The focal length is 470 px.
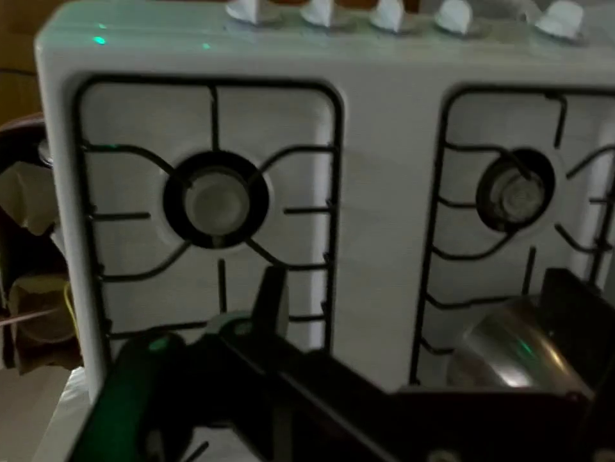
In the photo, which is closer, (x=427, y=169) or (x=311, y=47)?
(x=311, y=47)

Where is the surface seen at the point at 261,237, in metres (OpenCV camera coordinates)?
(-0.045, 0.006, 0.469)

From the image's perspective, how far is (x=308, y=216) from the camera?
1.544 ft

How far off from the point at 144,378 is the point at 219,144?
0.353 metres

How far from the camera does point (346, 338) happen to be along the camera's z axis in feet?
1.725

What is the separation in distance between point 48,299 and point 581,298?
67.3 centimetres

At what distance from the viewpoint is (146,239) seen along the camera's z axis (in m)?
0.446

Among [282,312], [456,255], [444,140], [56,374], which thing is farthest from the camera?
[56,374]

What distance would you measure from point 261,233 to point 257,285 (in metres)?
0.056

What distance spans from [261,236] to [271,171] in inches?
2.63

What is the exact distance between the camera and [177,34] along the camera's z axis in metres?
0.411

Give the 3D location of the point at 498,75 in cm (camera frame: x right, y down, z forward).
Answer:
(18.1, -14.8, 44.1)

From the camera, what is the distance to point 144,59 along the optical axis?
0.391 metres

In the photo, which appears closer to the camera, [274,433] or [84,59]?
[274,433]

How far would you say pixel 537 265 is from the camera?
21.06 inches

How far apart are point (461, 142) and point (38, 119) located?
0.731 metres

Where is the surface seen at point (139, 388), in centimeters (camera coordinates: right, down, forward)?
(-3.3, 3.1, 9.4)

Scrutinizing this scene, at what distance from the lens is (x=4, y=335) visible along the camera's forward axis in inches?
25.07

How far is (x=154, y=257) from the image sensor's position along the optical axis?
0.453m

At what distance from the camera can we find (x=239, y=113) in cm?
42.4

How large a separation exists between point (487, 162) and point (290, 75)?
22.1 centimetres

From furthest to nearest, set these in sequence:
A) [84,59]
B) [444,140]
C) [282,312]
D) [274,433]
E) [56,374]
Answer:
[56,374]
[444,140]
[84,59]
[282,312]
[274,433]

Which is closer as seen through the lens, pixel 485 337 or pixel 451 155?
pixel 451 155
